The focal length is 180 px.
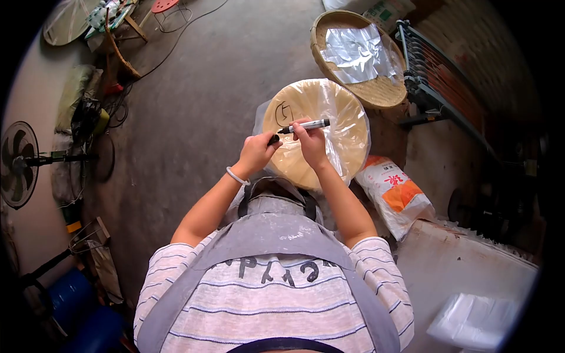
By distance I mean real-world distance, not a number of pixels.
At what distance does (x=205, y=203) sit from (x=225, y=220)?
0.312ft

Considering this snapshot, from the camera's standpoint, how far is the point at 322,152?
1.250ft

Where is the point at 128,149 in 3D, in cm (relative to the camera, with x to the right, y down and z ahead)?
(-133.6, -25.7, 122.3)

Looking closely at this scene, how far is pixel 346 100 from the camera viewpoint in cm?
54.1

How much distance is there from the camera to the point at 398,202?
906 mm

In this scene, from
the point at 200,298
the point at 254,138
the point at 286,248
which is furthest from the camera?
the point at 254,138

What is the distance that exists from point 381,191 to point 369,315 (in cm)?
105.5

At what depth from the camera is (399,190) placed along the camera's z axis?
907 millimetres

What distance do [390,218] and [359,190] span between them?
1.774 feet

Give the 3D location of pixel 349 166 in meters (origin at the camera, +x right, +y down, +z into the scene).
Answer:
(0.246, -0.039, 0.569)

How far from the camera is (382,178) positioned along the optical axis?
3.513ft

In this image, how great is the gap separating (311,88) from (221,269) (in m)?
0.555

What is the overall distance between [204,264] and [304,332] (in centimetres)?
15.8

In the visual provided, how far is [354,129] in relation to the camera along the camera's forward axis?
573 mm

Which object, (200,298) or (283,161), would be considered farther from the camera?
(283,161)

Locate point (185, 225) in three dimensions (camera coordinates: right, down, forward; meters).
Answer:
(-0.191, 0.101, 0.341)

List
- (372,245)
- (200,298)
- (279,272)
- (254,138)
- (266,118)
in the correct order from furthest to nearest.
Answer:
1. (266,118)
2. (254,138)
3. (372,245)
4. (279,272)
5. (200,298)

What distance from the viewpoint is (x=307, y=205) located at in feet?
1.610

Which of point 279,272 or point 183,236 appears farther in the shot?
point 183,236

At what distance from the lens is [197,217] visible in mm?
351

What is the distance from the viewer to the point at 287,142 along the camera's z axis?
55.8cm

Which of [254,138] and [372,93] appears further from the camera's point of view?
[372,93]

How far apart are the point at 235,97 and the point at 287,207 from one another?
3.572 feet
